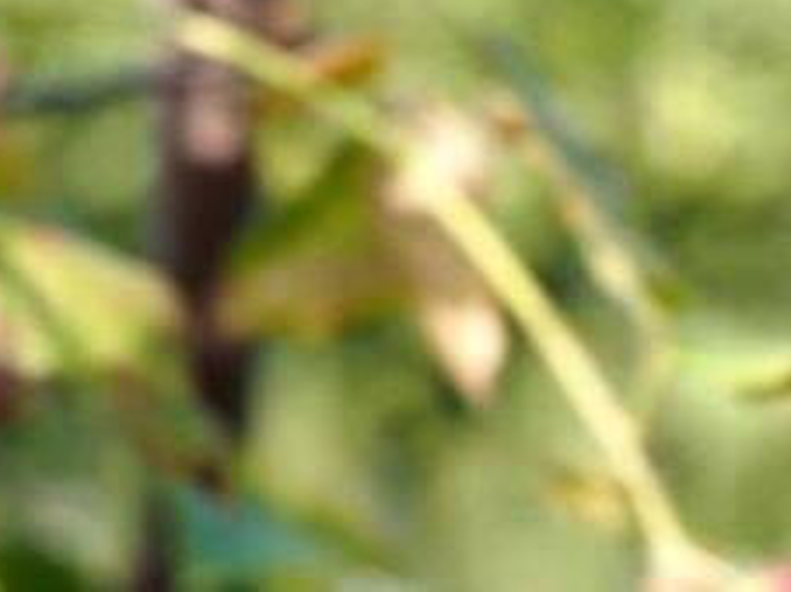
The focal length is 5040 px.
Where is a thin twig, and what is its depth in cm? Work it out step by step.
Pixel: (498, 281)
Endpoints: (218, 22), (722, 569)
Apparent span = √((722 - 218)² + (569 - 22)²) = 744 px
True span ≈ 10.4 cm
Distance = focal length · true span / apparent span = 5040 · 10.4 / 744 = 70.5 cm
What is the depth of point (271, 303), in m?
0.77
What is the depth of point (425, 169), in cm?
76.4
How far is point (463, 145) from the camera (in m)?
0.78
